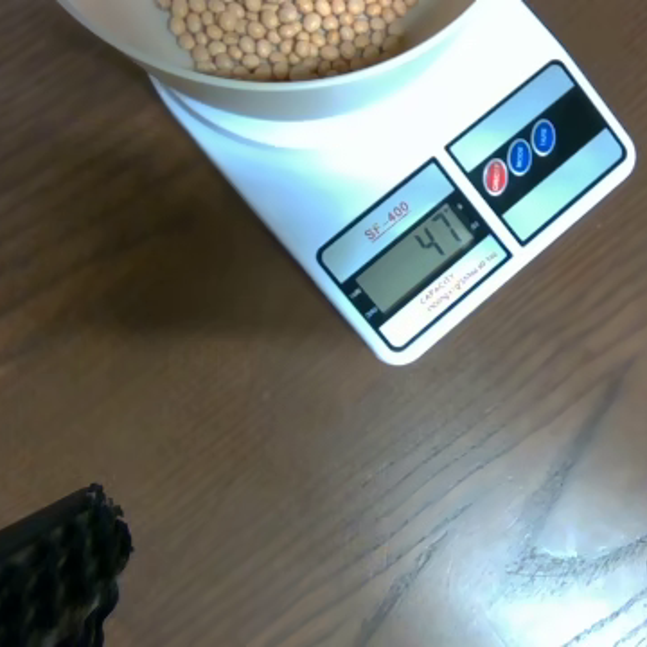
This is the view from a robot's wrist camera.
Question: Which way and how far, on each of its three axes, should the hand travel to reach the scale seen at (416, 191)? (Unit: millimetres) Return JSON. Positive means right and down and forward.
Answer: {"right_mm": 9, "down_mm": -12, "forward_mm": 180}

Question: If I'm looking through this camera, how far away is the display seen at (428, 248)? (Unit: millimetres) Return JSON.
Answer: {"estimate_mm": 252}

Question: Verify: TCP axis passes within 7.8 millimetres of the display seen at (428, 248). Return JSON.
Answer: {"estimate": false}

